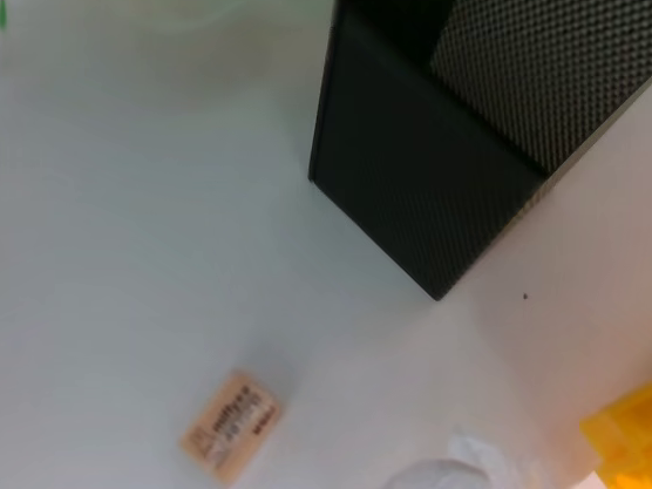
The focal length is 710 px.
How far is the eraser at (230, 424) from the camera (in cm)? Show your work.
Physical size: about 2.3 cm
Endpoints: (205, 405), (259, 447)
Size in pixels = sqrt((259 - 205)^2 + (447 - 405)^2) = 68 px
Depth = focal length * physical size / size in pixels = 710 * 2.3 / 68 = 24.0 cm
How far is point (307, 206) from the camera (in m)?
0.281
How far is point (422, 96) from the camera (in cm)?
18.1
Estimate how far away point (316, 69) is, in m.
0.306
